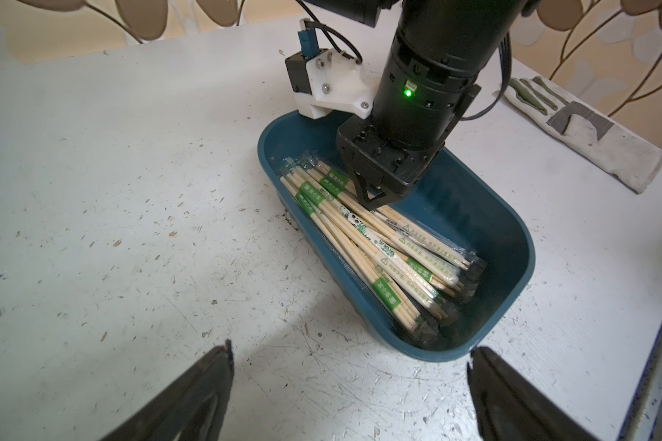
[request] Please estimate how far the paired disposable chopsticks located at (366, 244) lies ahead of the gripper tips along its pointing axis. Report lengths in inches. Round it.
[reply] around 6 in
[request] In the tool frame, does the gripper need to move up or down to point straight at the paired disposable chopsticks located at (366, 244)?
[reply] down
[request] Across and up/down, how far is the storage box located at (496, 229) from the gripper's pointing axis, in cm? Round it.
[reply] 14 cm right, then 3 cm down
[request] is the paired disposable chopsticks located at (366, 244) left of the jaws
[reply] no
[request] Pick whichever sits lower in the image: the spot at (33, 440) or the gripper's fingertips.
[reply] the spot at (33, 440)
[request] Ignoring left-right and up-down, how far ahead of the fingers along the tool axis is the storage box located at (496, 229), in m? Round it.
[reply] around 0.15 m
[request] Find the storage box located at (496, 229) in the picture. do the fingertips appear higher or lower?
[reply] lower
